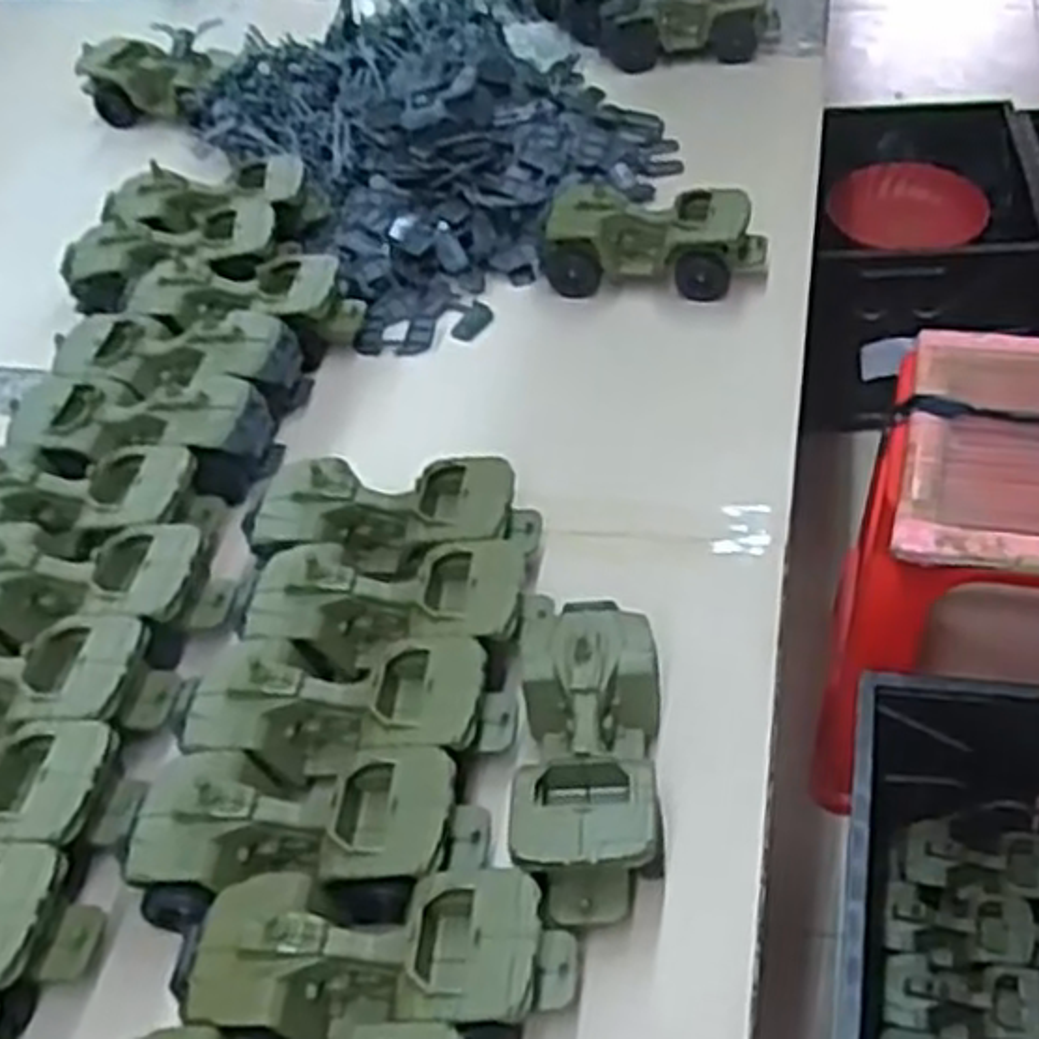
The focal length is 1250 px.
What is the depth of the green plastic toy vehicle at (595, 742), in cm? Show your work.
Edges: (586, 601), (584, 928)
True size: about 19.1 cm
Apparent size = sqrt((586 - 584)^2 + (928 - 601)^2) = 327 px
Distance from the camera = focal length * true size / apparent size = 1250 * 19.1 / 327 = 73.0 cm
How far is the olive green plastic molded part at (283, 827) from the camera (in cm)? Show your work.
Edges: (126, 853), (458, 783)
True size: about 19.0 cm
Apparent size = sqrt((458 - 126)^2 + (853 - 783)^2) = 339 px
Distance from the camera = focal length * true size / apparent size = 1250 * 19.0 / 339 = 70.1 cm
